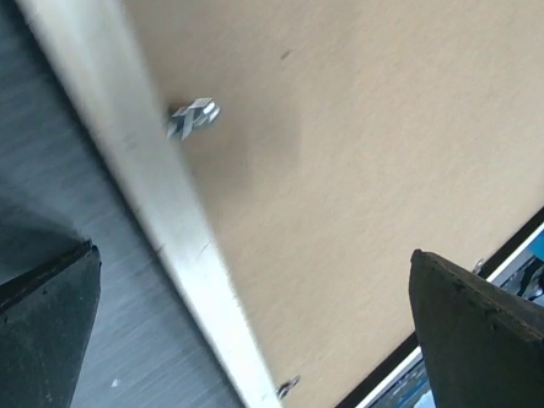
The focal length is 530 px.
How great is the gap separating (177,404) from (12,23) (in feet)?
0.604

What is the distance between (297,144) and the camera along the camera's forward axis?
17.5 cm

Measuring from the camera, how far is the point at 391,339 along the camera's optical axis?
1.214ft

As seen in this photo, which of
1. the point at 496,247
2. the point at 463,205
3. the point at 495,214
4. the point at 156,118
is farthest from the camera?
the point at 496,247

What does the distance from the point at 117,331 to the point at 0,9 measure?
0.366 feet

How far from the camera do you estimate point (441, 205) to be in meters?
0.292

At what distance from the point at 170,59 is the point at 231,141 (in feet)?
0.116

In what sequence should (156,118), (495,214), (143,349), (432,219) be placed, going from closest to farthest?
(156,118)
(143,349)
(432,219)
(495,214)

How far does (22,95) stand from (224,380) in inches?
7.08

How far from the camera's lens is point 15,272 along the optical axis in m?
0.135

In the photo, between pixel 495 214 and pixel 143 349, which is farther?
pixel 495 214

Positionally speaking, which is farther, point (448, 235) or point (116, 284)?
point (448, 235)

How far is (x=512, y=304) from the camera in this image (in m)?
0.101

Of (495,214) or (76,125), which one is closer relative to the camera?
(76,125)

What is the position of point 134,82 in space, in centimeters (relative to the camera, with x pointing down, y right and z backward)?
(-2.7, -3.1, -11.7)

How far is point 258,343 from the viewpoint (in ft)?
0.786

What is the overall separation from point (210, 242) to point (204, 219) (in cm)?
1.0

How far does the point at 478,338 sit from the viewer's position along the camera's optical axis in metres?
0.103

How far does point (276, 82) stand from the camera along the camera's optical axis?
15.1cm

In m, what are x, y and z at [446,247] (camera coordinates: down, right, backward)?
(0.027, 0.110, -0.337)

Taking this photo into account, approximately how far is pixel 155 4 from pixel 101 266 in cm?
7.7

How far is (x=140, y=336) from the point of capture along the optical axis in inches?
7.37

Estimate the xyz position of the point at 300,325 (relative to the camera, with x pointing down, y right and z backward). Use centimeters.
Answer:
(5.8, 1.3, -25.9)
